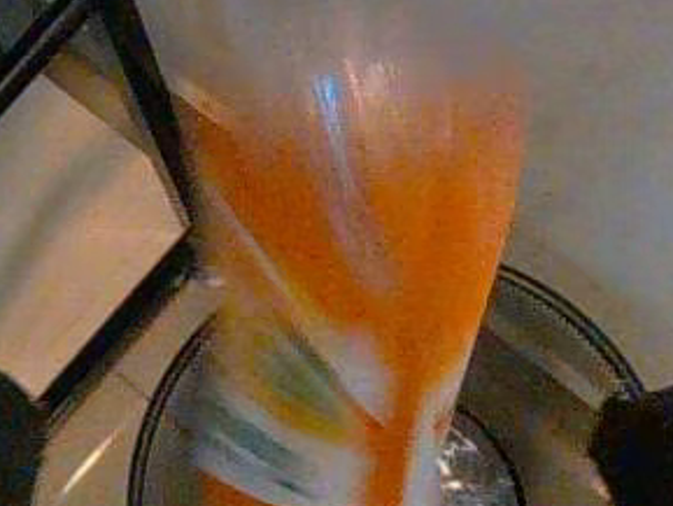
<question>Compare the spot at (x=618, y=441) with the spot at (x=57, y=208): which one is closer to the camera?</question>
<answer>The spot at (x=618, y=441).</answer>
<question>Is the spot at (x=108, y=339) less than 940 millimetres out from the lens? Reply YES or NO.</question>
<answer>YES.</answer>
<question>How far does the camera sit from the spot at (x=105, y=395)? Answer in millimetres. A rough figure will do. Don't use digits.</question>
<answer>Six hundred seventy-four millimetres.</answer>
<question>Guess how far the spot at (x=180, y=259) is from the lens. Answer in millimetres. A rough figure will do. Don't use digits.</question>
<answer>Six hundred sixty-four millimetres.</answer>
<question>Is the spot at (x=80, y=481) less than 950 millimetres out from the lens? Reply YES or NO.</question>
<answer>YES.</answer>
